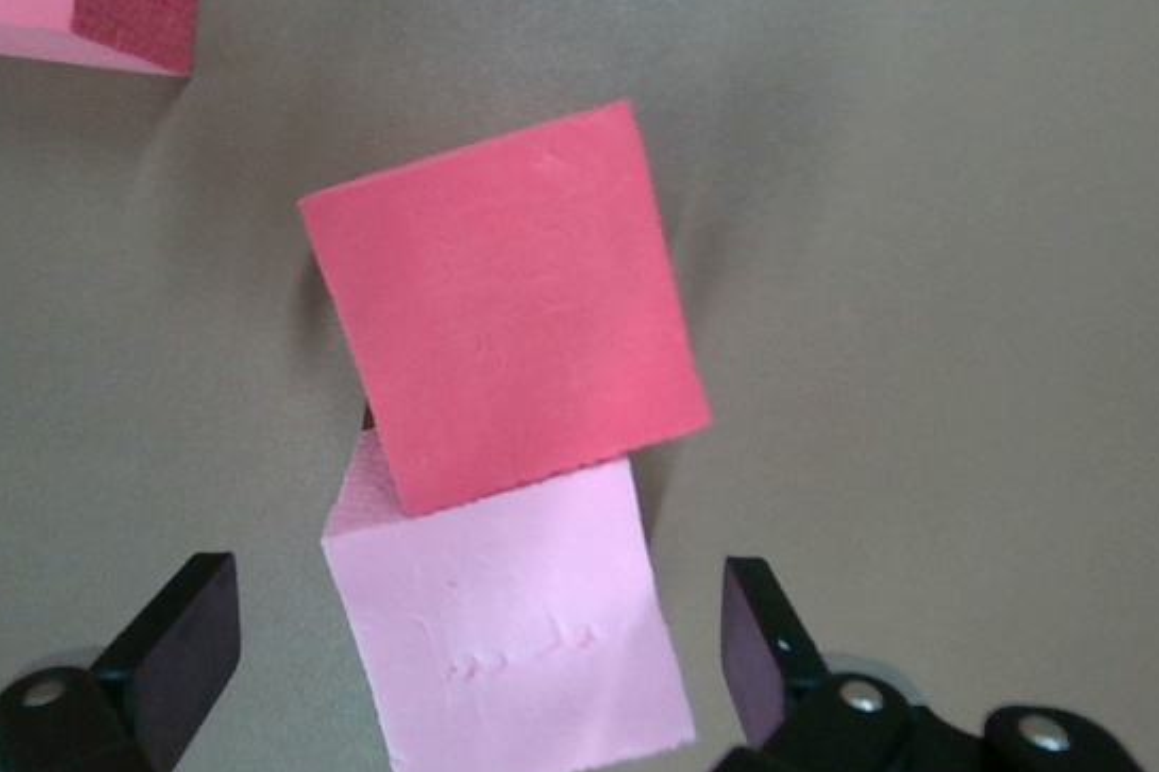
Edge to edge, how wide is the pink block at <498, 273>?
5.8 cm.
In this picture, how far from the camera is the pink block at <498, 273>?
14.5 cm.
